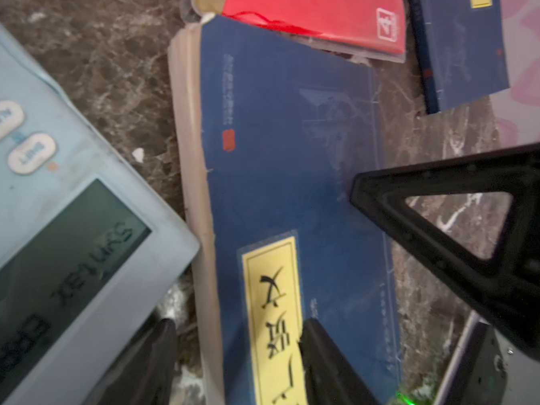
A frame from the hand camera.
**Turn the image a quarter turn anticlockwise: which of the light blue calculator at [26, 251] or the book at [275, 103] is then nearer the right-hand edge?
1: the light blue calculator
2: the book**
1: the light blue calculator

**Suppose I rotate this shot 90° clockwise to make it portrait. Will the book at [275, 103] sit higher or lower in the frame than the light blue calculator at [26, 251]?
1: higher
2: lower**
2: lower

**If a person looks straight into the lens, is the light blue calculator at [26, 251] on their right side relative to the book at [275, 103]?
1: yes
2: no**
1: yes

